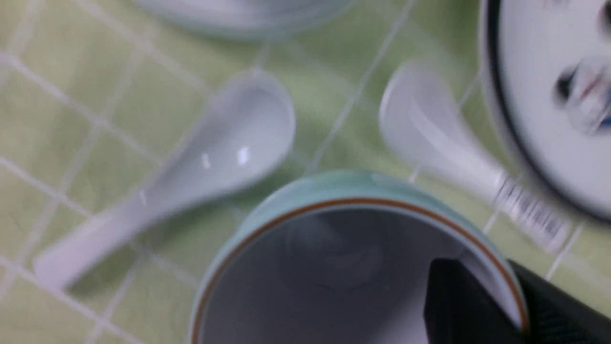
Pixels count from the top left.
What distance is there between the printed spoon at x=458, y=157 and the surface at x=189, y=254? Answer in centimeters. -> Straight line: 14.6 centimeters.
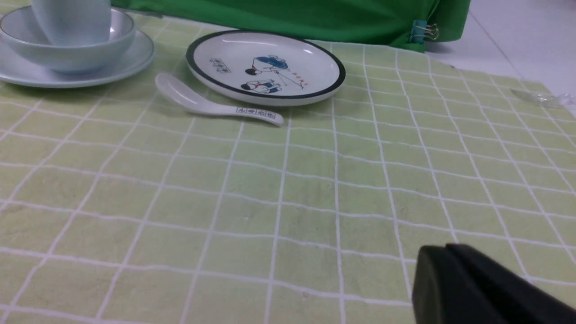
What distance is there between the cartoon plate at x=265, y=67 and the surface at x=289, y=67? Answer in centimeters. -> Straight line: 3.0 centimeters.
